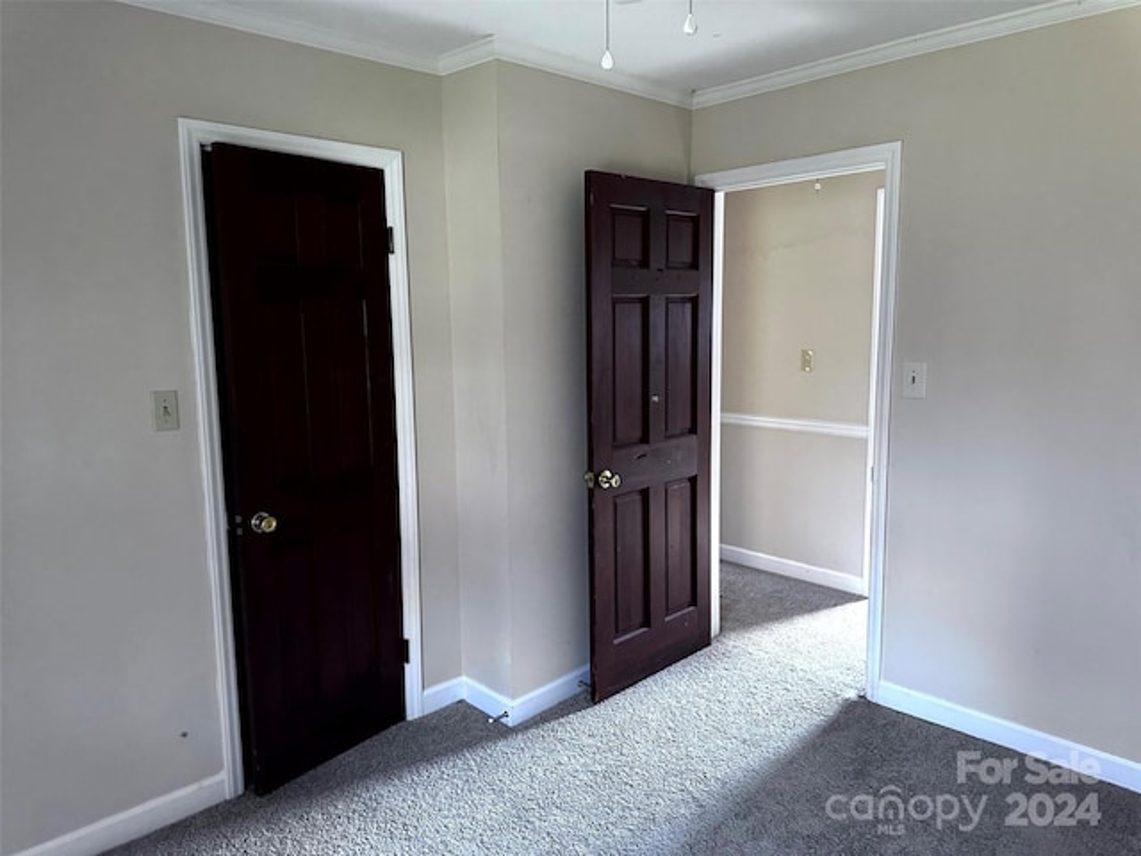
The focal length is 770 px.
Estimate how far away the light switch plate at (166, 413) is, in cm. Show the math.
Endpoints: (165, 390), (167, 432)
Real size ≈ 12.2 cm
Apparent size = √((167 − 165)² + (432 − 390)²) = 42 px
Depth = focal length × real size ÷ apparent size = 770 × 12.2 ÷ 42 = 223.7 cm
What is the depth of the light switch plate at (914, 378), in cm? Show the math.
Endpoints: (915, 362), (914, 399)
Real size ≈ 13.3 cm
Apparent size = √((915 − 914)² + (399 − 362)²) = 37 px
Depth = focal length × real size ÷ apparent size = 770 × 13.3 ÷ 37 = 276.8 cm
